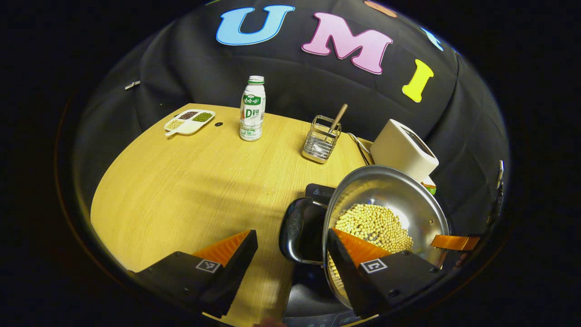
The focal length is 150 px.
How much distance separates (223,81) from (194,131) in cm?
31.1

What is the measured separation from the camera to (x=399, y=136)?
32.4 cm

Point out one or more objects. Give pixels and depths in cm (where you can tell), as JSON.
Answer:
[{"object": "wire utensil holder", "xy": [321, 144]}, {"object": "drink bottle", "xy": [252, 109], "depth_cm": 32.1}]

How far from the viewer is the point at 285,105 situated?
56.0 cm

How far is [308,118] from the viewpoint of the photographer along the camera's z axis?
59.7 cm

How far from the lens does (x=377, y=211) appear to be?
0.221 metres

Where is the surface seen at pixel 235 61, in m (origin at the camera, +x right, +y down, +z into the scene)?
(-0.224, -0.486, 0.409)

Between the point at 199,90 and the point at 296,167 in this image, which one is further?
the point at 199,90

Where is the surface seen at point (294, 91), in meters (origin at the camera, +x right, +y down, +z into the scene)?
(0.018, -0.345, 0.519)

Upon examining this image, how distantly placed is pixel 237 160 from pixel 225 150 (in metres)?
0.056

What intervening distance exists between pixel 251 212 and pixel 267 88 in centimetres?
53.2

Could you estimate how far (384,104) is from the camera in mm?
512

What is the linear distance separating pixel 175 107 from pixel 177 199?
62.2cm

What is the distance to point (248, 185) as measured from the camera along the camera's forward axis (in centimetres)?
28.5

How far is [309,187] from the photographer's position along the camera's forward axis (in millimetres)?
244

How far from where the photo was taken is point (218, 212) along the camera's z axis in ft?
0.737

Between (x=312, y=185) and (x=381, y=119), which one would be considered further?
(x=381, y=119)

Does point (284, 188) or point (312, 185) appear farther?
point (284, 188)
